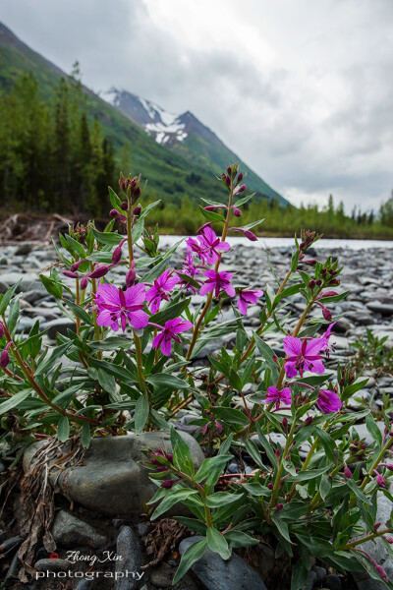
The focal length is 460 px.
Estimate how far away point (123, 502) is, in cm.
48.7
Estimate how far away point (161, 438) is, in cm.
51.9
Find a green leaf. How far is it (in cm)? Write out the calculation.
Pixel: (190, 559)
Edges: (172, 583), (204, 539)
Size in the image = sqrt((204 - 172)^2 + (583 - 539)^2) = 54 px
True size: about 4.6 cm
Distance from the camera = focal length * true size / size in the image = 460 * 4.6 / 54 = 39.2 cm
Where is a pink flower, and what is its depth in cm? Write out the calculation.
Pixel: (121, 307)
Edges: (95, 302), (146, 314)
Size in the image = sqrt((146 - 95)^2 + (314 - 302)^2) = 52 px
True size: about 4.6 cm
Distance from the camera = focal length * true size / size in the image = 460 * 4.6 / 52 = 40.7 cm
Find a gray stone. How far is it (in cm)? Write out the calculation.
Pixel: (116, 472)
Edges: (24, 468), (202, 452)
Size in the image = sqrt((202 - 24)^2 + (468 - 452)^2) = 179 px
True size: about 19.2 cm
Distance from the camera = focal length * true size / size in the image = 460 * 19.2 / 179 = 49.3 cm
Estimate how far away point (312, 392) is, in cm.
41.2
